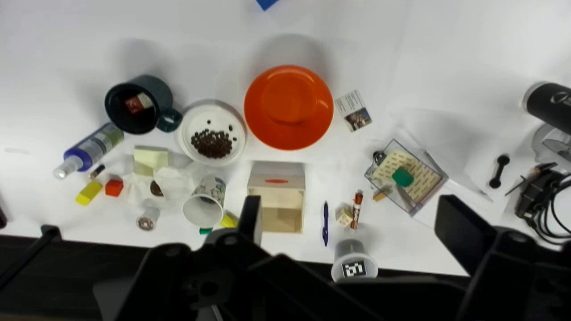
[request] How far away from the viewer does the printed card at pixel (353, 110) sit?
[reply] The printed card at pixel (353, 110) has a depth from the camera of 68.2 cm.
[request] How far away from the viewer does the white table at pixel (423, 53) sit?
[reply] The white table at pixel (423, 53) has a depth from the camera of 62.1 cm.
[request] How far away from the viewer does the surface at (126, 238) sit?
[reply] The surface at (126, 238) has a depth from the camera of 88.6 cm.
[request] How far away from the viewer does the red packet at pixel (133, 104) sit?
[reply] The red packet at pixel (133, 104) has a depth from the camera of 65.7 cm.
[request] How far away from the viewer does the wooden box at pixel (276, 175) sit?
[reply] The wooden box at pixel (276, 175) has a depth from the camera of 75.7 cm.
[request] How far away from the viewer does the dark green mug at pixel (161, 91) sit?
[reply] The dark green mug at pixel (161, 91) has a depth from the camera of 64.5 cm.
